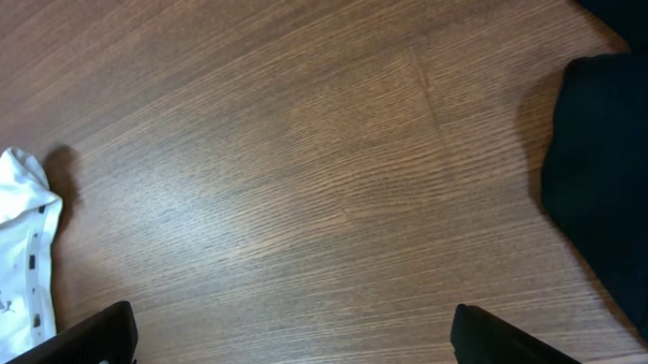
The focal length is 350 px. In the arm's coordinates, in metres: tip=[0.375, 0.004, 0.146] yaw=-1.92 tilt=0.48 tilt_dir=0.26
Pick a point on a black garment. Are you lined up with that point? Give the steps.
Black garment: pixel (594, 177)
Going straight down, the gripper lands at: (366, 234)
Error right in the picture ~ 0.129 m
Error up in the picture ~ 0.040 m
Picture right, in the arm's axes = (cos(yaw), sin(yaw)) = (cos(-1.92), sin(-1.92)) = (-0.342, -0.940)
Picture up, in the arm's axes = (-sin(yaw), cos(yaw)) = (0.940, -0.342)
Move = error right * picture right + error up * picture up = 0.129 * (-0.342, -0.940) + 0.040 * (0.940, -0.342) = (-0.007, -0.135) m
Goal = tip + move = (0.375, 0.004) + (-0.007, -0.135) = (0.368, -0.131) m
Length of the move = sqrt((-0.007)**2 + (-0.135)**2) = 0.135 m
Lined up (within 0.02 m)? 0.135 >= 0.02, so no
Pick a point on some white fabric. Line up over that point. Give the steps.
White fabric: pixel (10, 204)
Going straight down, the gripper lands at: (366, 234)
Error right in the picture ~ -0.338 m
Error up in the picture ~ 0.013 m
Picture right, in the arm's axes = (cos(yaw), sin(yaw)) = (cos(-1.92), sin(-1.92)) = (-0.342, -0.940)
Picture up, in the arm's axes = (-sin(yaw), cos(yaw)) = (0.940, -0.342)
Move = error right * picture right + error up * picture up = -0.338 * (-0.342, -0.940) + 0.013 * (0.940, -0.342) = (0.128, 0.313) m
Goal = tip + move = (0.375, 0.004) + (0.128, 0.313) = (0.503, 0.317) m
Length of the move = sqrt(0.128**2 + 0.313**2) = 0.338 m
Lined up to begin with (within 0.02 m)? 0.338 >= 0.02, so no
